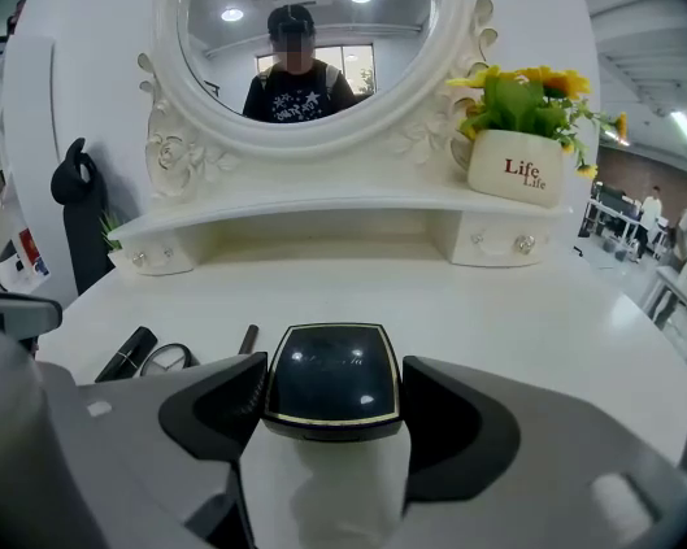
Tell me the distance between the camera and the black square compact near x=330, y=379. (in centimetres) 10.0 centimetres
How far is point x=327, y=178 from where the picture was taken? (in centimetres) 28.3 centimetres
Which has more distance from the camera: point x=331, y=121 or point x=361, y=347? point x=331, y=121
How far away from the viewer does point x=366, y=292 sit? (in centimetres) 20.9 centimetres
